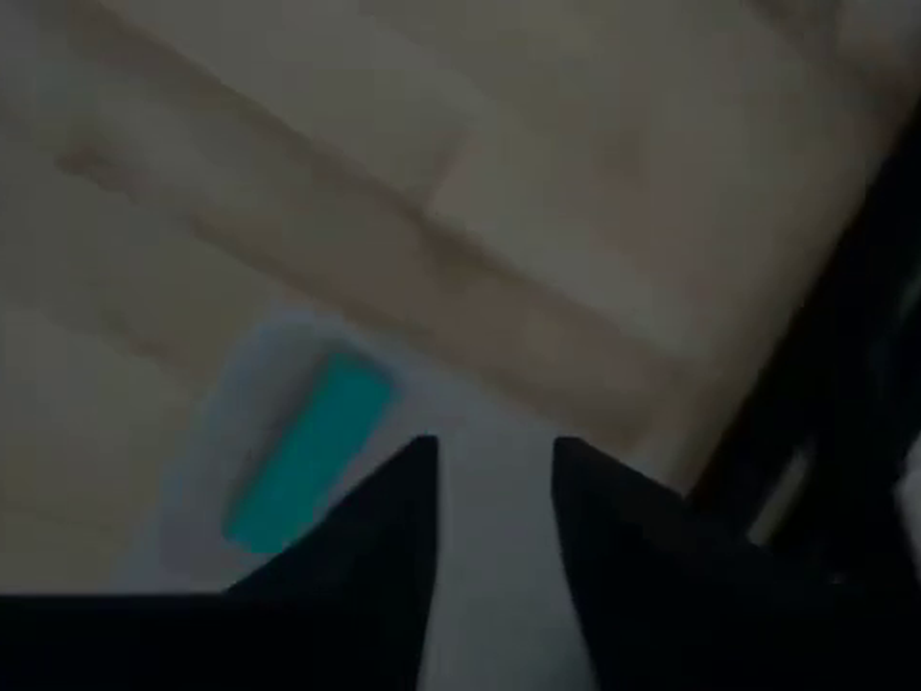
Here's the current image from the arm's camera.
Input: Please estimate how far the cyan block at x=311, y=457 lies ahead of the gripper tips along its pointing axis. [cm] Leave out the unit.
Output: 10.1
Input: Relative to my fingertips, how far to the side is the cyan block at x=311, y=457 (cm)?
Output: left: 5.7
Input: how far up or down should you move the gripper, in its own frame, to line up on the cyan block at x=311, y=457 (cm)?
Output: down: 6.0
